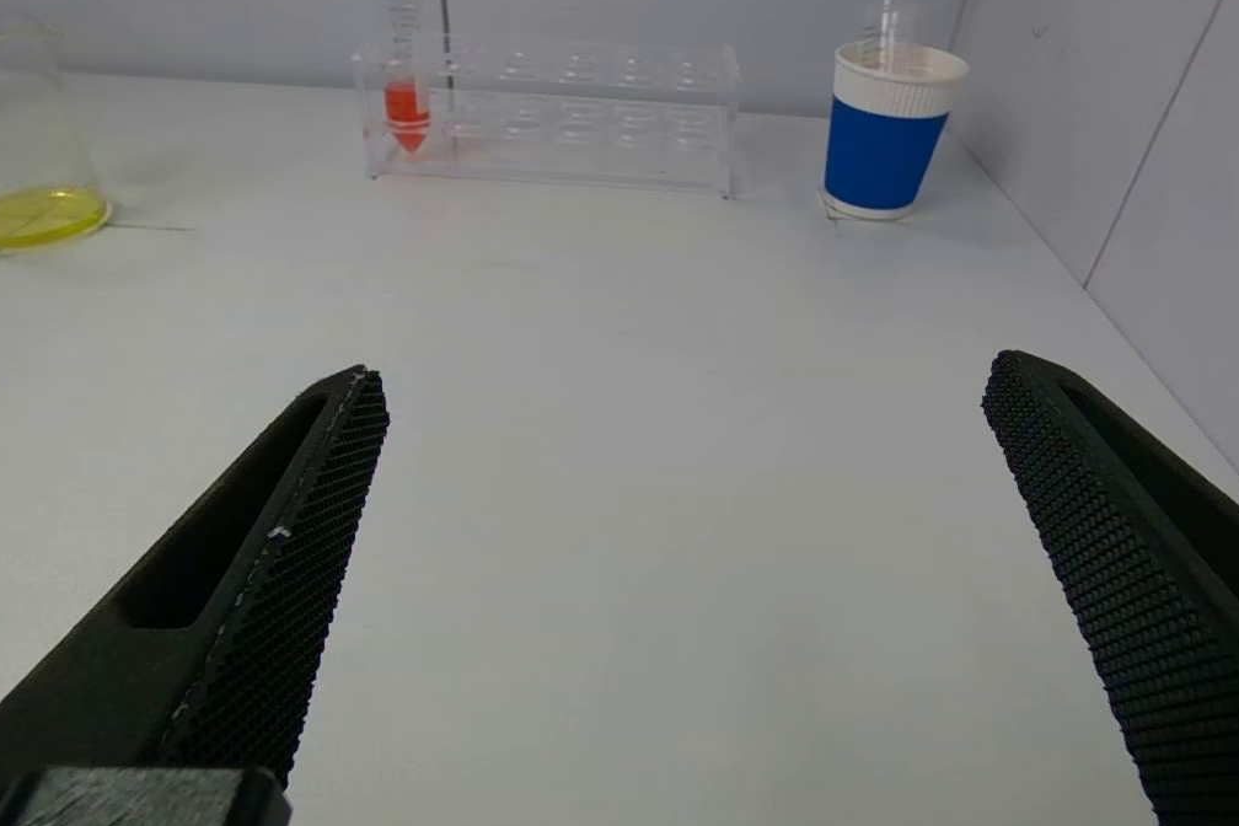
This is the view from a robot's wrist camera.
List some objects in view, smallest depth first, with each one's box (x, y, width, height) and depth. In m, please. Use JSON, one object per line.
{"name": "blue paper cup", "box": [824, 42, 145, 178], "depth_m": 0.460}
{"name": "clear test tube rack", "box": [354, 32, 385, 165], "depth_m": 0.573}

